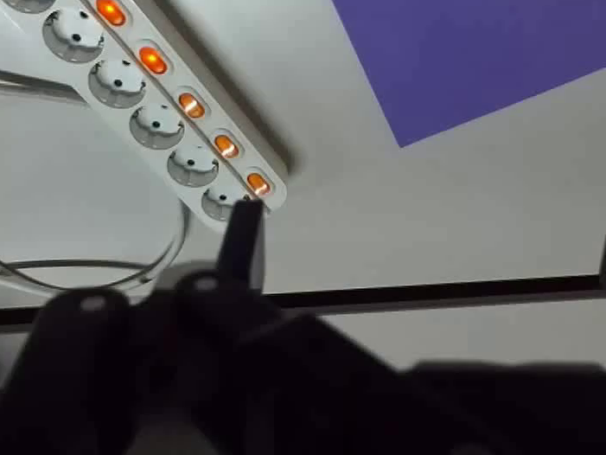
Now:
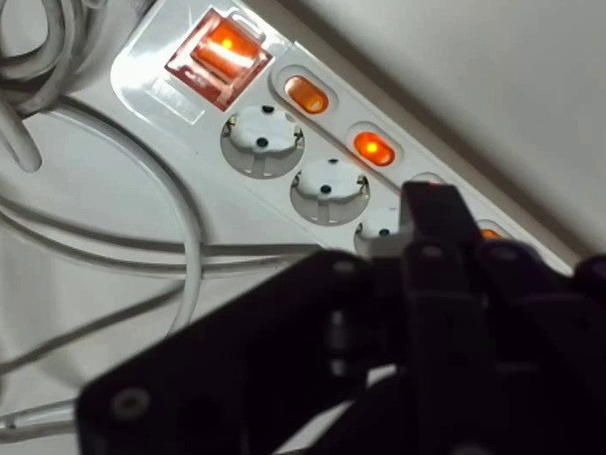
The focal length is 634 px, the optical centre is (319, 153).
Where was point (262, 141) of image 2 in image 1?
out of view
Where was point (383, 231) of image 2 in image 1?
[117, 81]
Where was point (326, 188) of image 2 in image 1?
[76, 36]
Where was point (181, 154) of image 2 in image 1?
out of view
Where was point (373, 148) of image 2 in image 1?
[109, 9]
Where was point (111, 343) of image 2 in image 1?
out of view
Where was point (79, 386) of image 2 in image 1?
out of view
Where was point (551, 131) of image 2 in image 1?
[253, 37]
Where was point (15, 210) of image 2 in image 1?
out of view
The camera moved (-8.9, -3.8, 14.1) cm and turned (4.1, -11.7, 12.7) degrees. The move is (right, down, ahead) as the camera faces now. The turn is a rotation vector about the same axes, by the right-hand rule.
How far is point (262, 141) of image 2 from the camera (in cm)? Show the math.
In image 1: out of view, so can't triangulate
Depth by eye ≈ 31.4 cm
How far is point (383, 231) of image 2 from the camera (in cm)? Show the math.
In image 1: (117, 81)
Lens distortion: small
With the camera's turn undone = (117, 81) rotated by (-4.1, 11.7, -12.7) degrees = (247, 159)
Disparity in x = 247 - 383 = -136 px
Pixels from centre = 247 - 319 = -72 px
Depth = (focal length × move right - pixels from centre × move ahead) / disparity = (634 × (-8.9) - (-72) × 14.1) / (-136) = (-5642.6 - (-1015.2)) / (-136) = -4627.4 / (-136) = 34.0 cm
